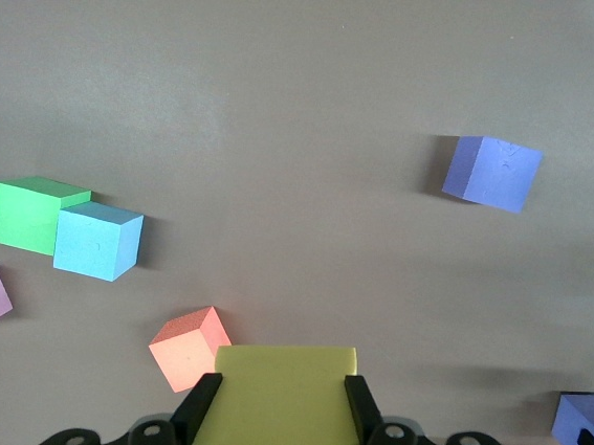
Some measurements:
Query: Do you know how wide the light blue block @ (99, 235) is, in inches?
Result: 3.1 inches
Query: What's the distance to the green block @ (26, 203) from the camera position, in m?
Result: 0.380 meters
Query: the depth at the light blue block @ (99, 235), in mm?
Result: 388 millimeters
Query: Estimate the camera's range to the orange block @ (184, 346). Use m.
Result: 0.423 meters
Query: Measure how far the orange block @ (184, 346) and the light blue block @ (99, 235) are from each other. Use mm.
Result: 140 millimeters
